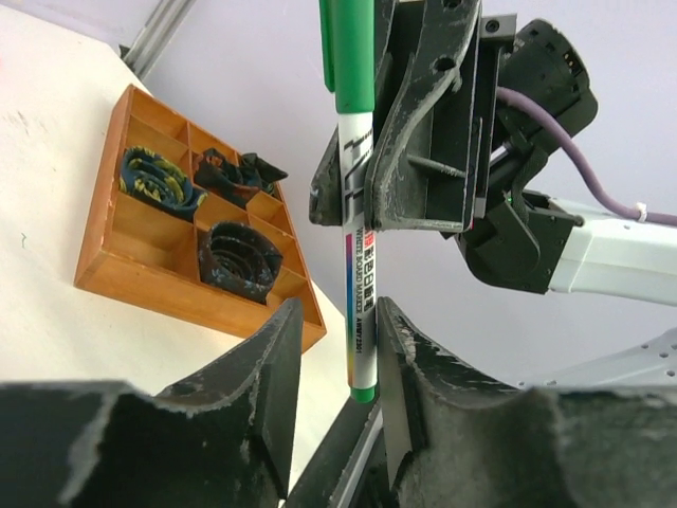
Operator: If the gripper moves 0.013 metres in the direction it points, is it still short of the green cap located at x=346, y=20, or not? (yes/no)
Robot: Yes
Operator: Before grasping the tray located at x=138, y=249, should you move the gripper right? (yes/no)
Robot: No
Operator: Estimate the camera's range to the tray. I need it in m. Roughly is fine. Just the number.
Robot: 0.42
